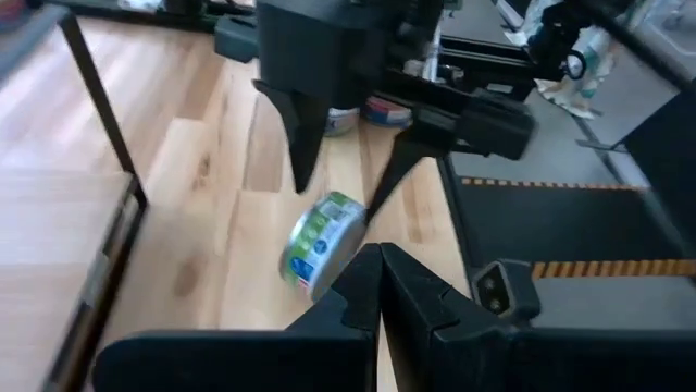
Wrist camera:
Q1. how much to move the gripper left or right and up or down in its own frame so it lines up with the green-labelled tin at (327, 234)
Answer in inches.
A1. 1.0 left and 2.1 down

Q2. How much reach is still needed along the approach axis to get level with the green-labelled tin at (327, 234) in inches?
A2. 5.1

